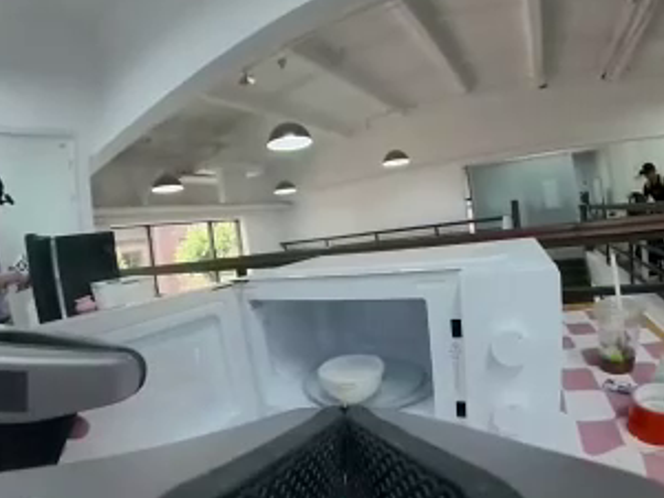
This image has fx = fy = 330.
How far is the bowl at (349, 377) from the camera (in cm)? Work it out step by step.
True span ≈ 8.7 cm
Edges: (320, 380), (380, 380)
Apparent span = 380 − 320 = 60 px
Depth = focal length × true span / apparent span = 330 × 8.7 / 60 = 47.8 cm
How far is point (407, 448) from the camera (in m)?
0.07
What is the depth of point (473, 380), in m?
0.32
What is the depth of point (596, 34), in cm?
346.6
